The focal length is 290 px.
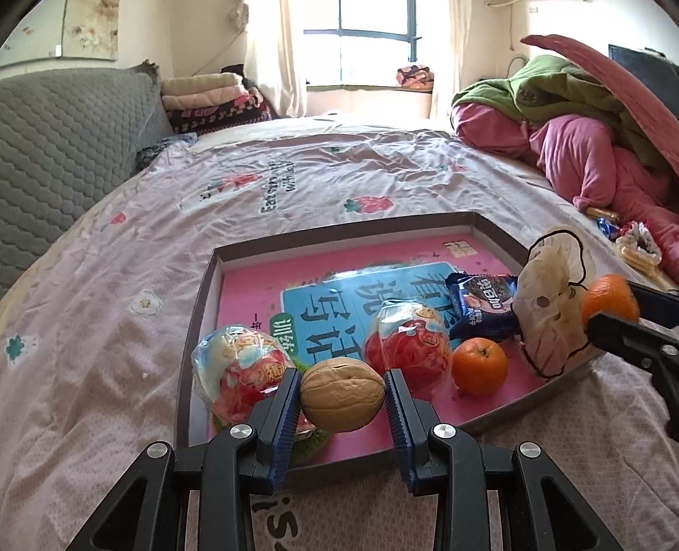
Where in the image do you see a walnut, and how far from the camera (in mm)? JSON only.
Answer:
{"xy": [342, 394], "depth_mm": 97}

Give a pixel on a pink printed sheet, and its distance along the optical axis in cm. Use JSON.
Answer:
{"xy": [118, 309], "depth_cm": 23.0}

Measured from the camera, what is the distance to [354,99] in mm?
2465

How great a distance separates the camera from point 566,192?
1.668 feet

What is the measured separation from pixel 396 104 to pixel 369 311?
9.817 feet

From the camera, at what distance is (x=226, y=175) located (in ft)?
1.806

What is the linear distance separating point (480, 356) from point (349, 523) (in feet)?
0.388

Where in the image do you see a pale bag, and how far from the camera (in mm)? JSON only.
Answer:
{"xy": [553, 314], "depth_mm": 150}

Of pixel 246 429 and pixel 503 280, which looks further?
pixel 503 280

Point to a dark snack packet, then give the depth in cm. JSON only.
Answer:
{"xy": [484, 305], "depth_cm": 19.2}

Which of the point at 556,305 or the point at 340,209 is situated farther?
the point at 340,209

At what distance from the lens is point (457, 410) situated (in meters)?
0.151

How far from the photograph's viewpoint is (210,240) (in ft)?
1.117

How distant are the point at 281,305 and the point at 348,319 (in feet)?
0.203

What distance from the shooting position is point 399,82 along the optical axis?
236.7cm

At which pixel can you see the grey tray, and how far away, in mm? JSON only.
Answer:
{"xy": [276, 242], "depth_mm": 293}

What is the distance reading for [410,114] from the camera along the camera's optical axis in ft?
8.631

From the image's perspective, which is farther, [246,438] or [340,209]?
[340,209]

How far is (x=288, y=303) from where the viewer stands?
246mm

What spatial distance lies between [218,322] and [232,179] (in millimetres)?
386

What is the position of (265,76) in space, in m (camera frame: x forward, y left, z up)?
(1.986, 0.636, 1.736)

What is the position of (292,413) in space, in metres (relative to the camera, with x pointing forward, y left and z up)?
(0.092, 0.017, -0.048)
